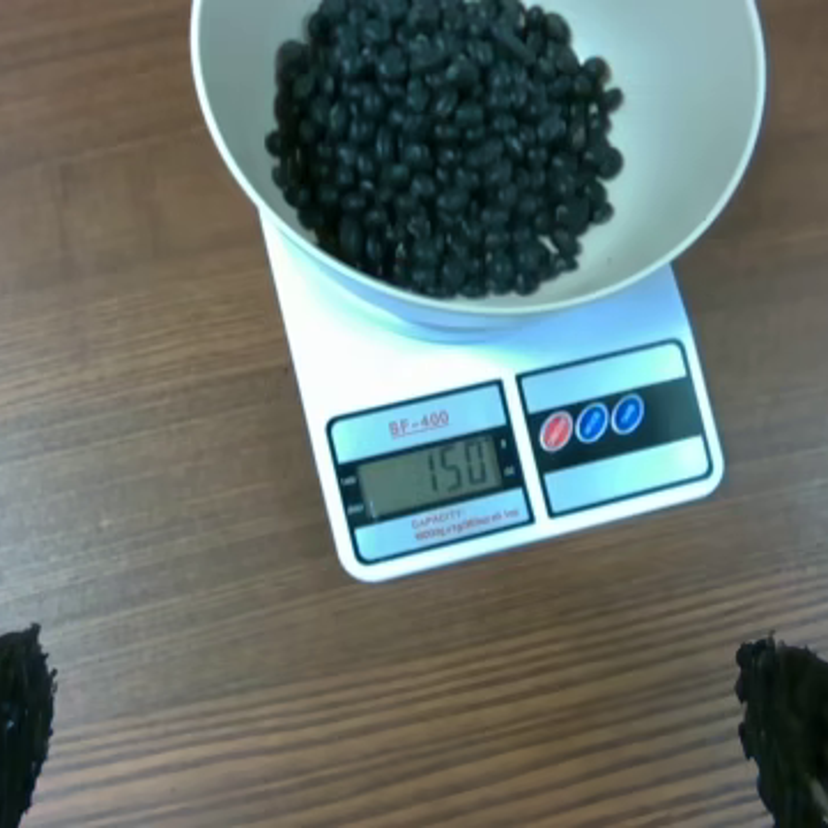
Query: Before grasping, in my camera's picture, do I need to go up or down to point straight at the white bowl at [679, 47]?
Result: up
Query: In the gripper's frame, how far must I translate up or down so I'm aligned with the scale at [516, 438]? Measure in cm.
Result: 5.8cm down
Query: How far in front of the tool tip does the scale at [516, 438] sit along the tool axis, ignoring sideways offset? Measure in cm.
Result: 17.7cm
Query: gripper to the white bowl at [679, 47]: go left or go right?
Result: right
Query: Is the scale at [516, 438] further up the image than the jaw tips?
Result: yes
